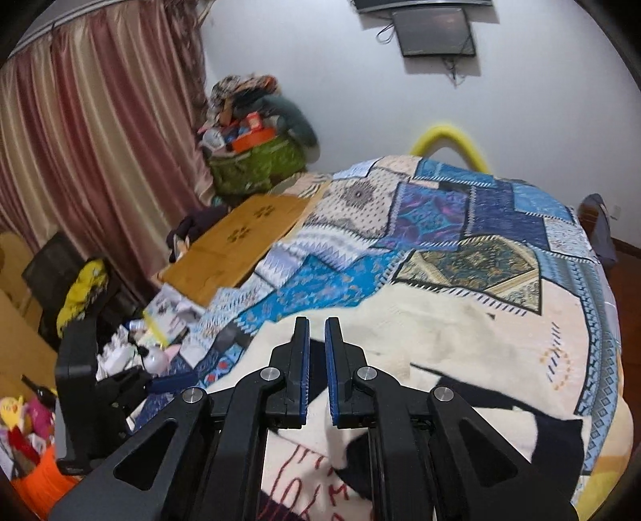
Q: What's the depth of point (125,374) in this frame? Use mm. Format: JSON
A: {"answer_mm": 184}
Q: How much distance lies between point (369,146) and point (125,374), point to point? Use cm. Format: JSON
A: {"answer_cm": 159.7}
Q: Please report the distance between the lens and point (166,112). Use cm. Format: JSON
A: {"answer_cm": 129.3}
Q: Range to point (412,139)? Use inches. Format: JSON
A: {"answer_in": 48.0}
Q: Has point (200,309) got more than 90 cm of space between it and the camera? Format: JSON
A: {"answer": false}
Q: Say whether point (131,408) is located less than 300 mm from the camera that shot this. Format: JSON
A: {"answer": true}
